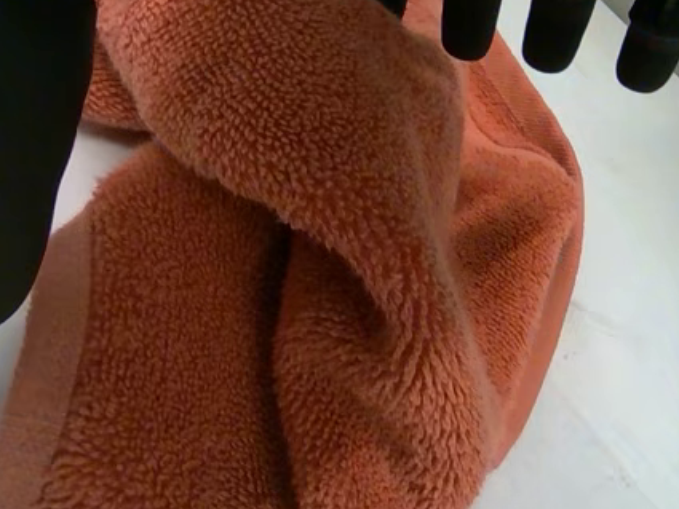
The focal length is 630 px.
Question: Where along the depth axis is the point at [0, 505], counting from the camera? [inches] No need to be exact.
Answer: 5 inches

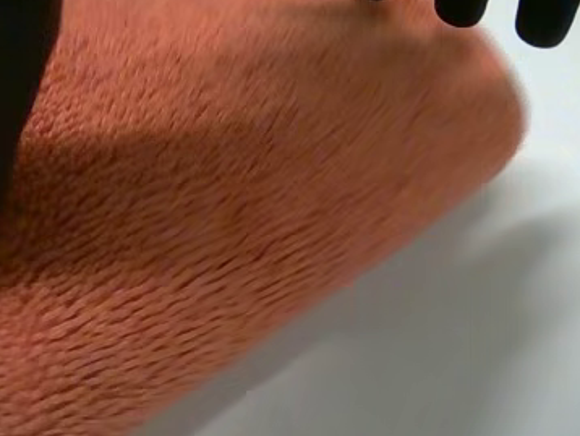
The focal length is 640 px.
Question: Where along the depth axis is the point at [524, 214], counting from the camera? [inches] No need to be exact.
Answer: 8 inches

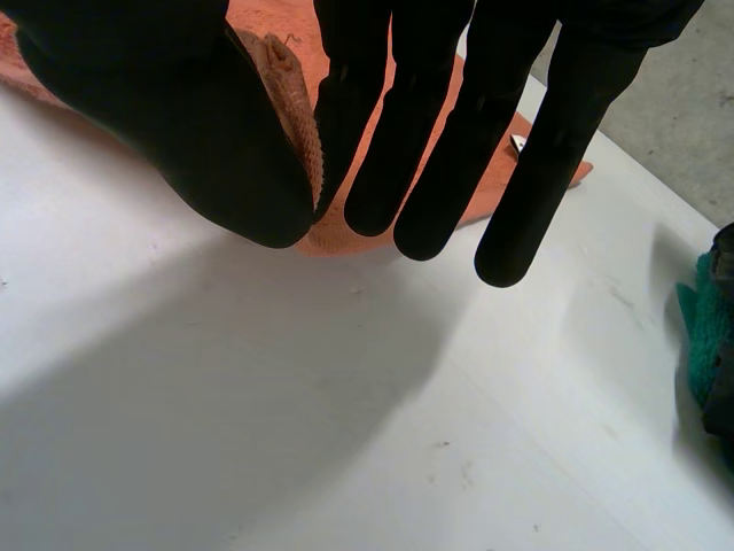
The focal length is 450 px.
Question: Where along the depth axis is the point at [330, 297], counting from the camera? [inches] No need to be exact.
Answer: 7 inches

